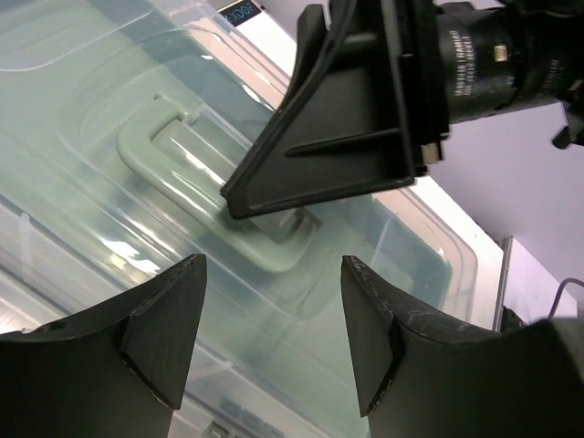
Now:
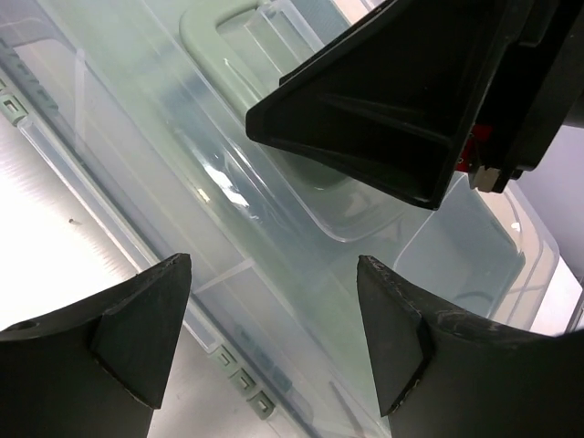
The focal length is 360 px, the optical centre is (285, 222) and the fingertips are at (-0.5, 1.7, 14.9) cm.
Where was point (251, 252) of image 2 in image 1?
[226, 353]
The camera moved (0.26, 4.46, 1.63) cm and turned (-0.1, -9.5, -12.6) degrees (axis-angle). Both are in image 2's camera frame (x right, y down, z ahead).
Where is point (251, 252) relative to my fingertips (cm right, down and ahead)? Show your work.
Same point in image 1: (226, 353)
Lens distortion: small
Without the rotation = (226, 353) rotated by (0.1, 9.5, 12.6) degrees = (259, 341)
Parallax in y = 341 - 252 = 89 px
Pixels from centre = 341 - 222 = 119 px
Depth = (focal length * move down - pixels from centre * move ahead) / parallax = (360 * 4.46 - 119 * 1.63) / 89 = (1605.6 - 193.97) / 89 = 1411.63 / 89 = 15.9 cm
Right of the camera = (x - centre x) * depth / focal length = (251 - 285) * 15.9 / 360 = -1.5 cm
Down from the camera = (y - centre y) * depth / focal length = (252 - 222) * 15.9 / 360 = 1.3 cm
From the fingertips = (right, down, depth) - fingertips = (-1.5, 1.3, 15.9) - (-0.5, 1.7, 14.9) = (-1.0, -0.4, 1.0) cm
Between the fingers? maybe
